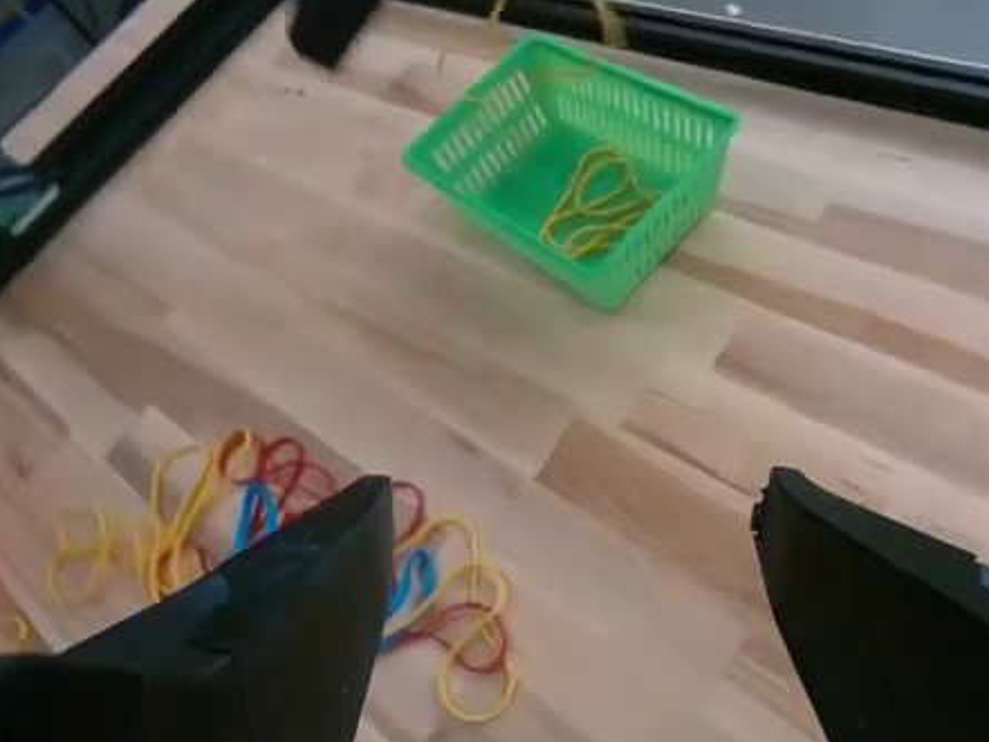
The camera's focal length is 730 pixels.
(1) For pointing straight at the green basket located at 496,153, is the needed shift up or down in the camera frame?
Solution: Up.
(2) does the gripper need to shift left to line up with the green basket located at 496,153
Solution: Yes.
